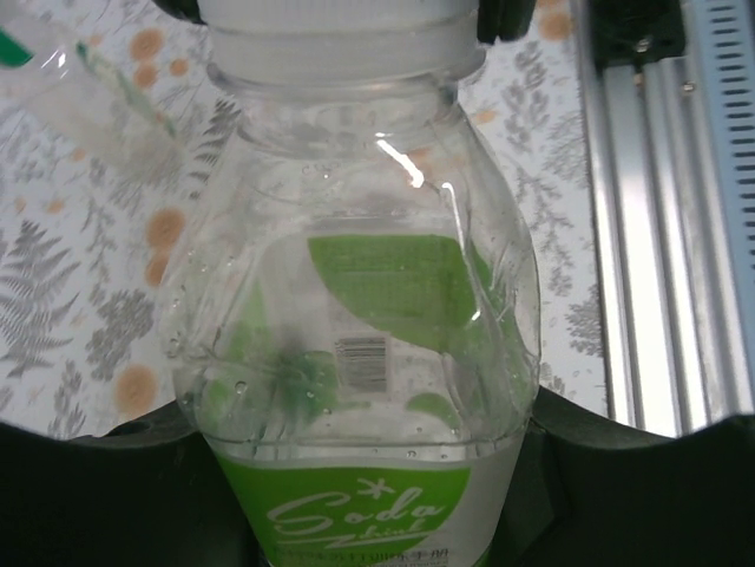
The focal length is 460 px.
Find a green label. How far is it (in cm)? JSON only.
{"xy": [313, 516], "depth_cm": 7.4}
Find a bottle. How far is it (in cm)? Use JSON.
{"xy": [59, 77], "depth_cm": 32.0}
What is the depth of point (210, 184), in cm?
41.8
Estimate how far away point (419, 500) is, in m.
0.071
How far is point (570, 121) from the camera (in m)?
0.379
